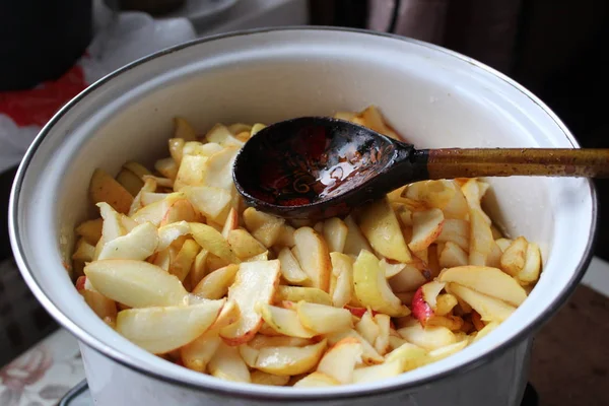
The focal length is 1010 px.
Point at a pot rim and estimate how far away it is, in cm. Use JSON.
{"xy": [252, 391], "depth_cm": 35.2}
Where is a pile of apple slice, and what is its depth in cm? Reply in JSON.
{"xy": [292, 269], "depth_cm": 46.7}
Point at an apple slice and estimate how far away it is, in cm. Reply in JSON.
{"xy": [166, 325], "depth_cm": 41.1}
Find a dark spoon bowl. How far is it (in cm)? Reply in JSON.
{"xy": [315, 167], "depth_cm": 50.7}
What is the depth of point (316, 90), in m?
0.557
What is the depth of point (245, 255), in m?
0.468
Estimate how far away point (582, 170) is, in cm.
42.8
